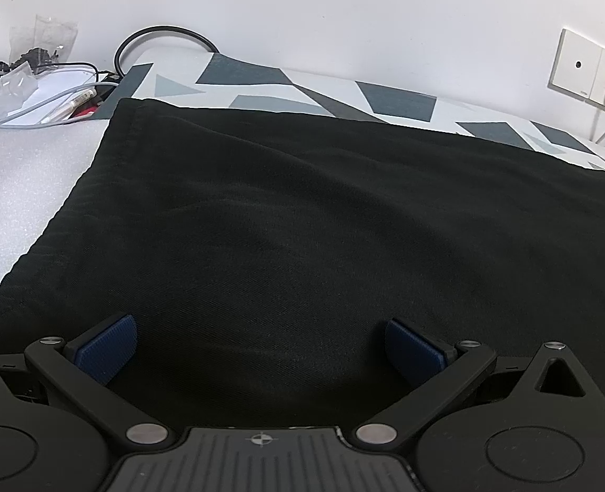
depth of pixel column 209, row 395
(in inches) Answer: around 4.7 in
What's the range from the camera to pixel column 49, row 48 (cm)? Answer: around 40.6 cm
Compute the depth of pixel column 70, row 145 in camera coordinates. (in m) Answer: around 0.258 m
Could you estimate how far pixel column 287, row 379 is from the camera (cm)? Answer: around 13.2 cm
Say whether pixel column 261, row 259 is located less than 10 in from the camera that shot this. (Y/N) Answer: Y
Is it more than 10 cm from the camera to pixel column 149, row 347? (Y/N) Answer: Y
